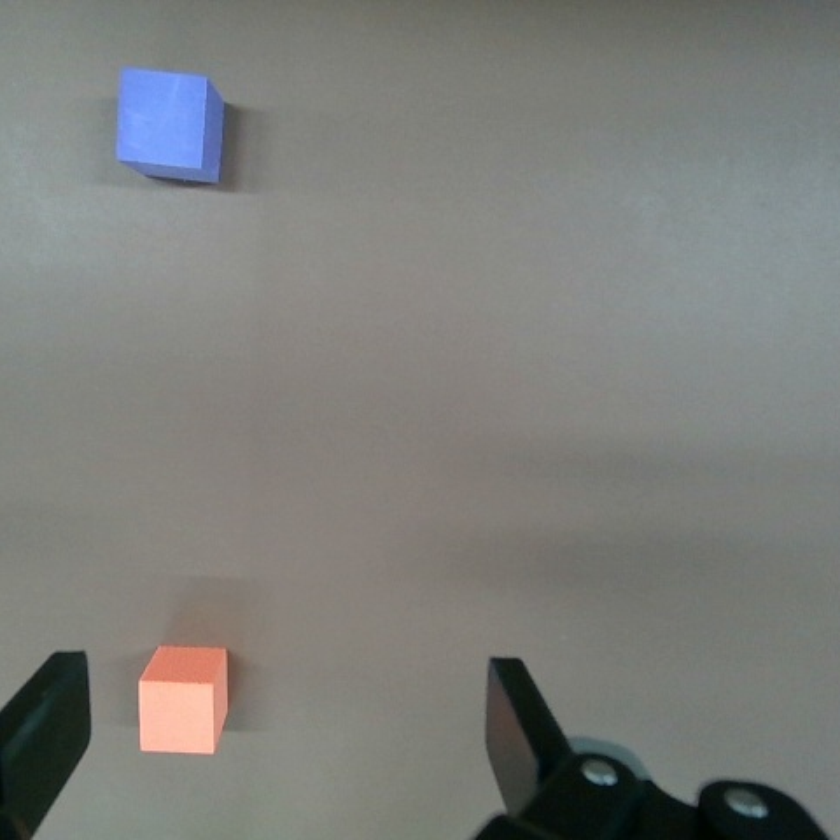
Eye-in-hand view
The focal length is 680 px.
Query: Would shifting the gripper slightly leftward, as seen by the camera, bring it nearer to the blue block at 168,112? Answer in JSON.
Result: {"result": "yes"}
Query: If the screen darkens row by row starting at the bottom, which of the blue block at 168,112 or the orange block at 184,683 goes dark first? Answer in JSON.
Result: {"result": "the orange block"}
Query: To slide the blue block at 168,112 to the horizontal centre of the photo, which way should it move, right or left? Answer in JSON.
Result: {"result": "right"}
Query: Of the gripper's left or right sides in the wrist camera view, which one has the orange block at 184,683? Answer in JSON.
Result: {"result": "left"}
